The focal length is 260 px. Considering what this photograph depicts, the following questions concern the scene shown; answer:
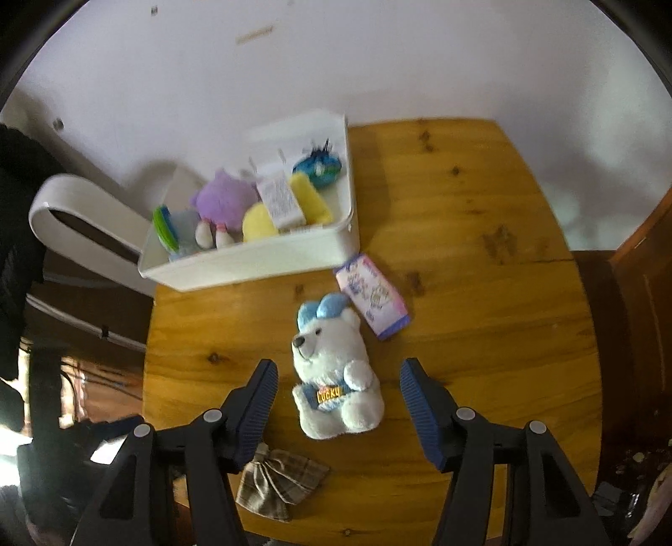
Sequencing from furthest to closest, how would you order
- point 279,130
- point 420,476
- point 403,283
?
point 279,130 > point 403,283 > point 420,476

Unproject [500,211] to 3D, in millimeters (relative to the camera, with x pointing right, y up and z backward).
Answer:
(211, 102, -271)

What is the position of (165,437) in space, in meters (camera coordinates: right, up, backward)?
(-0.057, -0.050, -0.062)

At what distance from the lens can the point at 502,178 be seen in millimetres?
288

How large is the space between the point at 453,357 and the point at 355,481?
0.157 metres

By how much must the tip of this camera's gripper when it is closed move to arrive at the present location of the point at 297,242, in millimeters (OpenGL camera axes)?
(-37, 82, -115)

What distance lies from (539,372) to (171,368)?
0.446m

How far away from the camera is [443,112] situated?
36.8cm

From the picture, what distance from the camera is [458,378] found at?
218mm

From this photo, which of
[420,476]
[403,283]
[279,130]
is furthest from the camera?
[279,130]

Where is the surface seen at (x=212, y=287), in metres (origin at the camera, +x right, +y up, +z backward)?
(-0.166, 0.003, -0.323)

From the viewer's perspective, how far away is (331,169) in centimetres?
32.8

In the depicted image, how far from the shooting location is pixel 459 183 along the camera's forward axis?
0.299 meters

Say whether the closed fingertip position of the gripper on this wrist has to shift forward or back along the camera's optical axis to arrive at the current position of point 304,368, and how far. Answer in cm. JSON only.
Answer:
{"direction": "forward", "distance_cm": 6.7}

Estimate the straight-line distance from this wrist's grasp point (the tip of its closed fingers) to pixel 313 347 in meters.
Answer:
0.071

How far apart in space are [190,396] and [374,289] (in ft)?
0.854

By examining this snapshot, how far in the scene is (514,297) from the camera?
0.230 meters

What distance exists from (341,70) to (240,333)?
0.432 meters

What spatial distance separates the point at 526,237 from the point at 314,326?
27.4 cm

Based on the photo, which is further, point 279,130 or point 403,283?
point 279,130

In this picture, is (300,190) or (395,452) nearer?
(395,452)

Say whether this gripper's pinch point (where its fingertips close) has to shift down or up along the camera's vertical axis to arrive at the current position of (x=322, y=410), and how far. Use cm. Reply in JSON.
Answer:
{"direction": "down", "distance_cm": 5.5}

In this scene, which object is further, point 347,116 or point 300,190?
point 347,116

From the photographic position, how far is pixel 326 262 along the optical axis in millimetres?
282

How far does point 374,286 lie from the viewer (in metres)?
0.254

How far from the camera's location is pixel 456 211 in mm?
284

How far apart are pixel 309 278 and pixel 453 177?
9.41 inches
